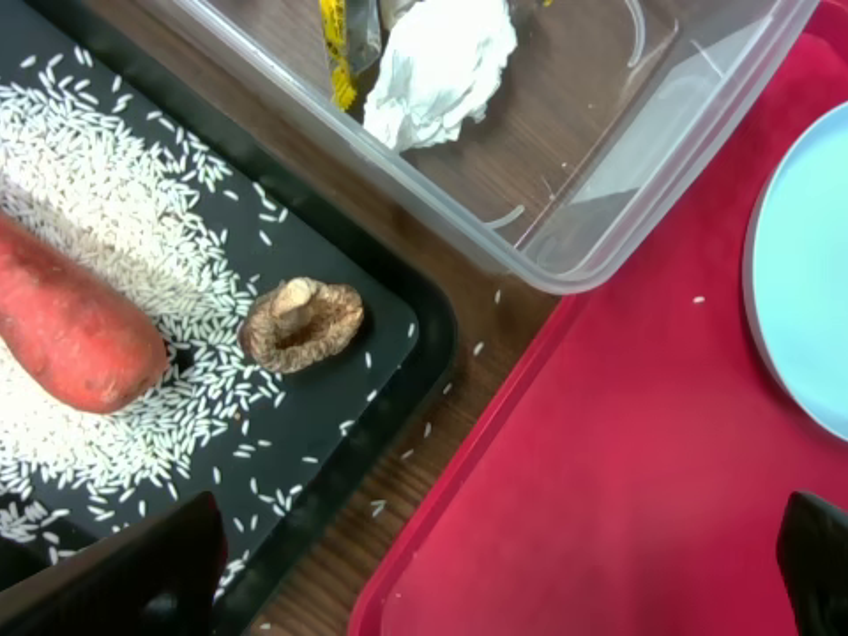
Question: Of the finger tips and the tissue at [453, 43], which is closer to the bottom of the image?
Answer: the finger tips

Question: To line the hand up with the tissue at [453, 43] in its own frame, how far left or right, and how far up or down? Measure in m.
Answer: left: 0.021 m, then up: 0.071 m

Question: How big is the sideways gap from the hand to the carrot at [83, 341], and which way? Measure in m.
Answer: left: 0.138 m

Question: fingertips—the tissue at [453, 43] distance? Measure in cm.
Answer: 19.4 cm

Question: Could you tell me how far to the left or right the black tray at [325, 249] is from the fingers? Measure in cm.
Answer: left: 7.6 cm

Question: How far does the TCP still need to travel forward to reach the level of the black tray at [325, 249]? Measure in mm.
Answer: 159 mm

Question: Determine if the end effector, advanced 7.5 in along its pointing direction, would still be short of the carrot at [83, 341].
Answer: no

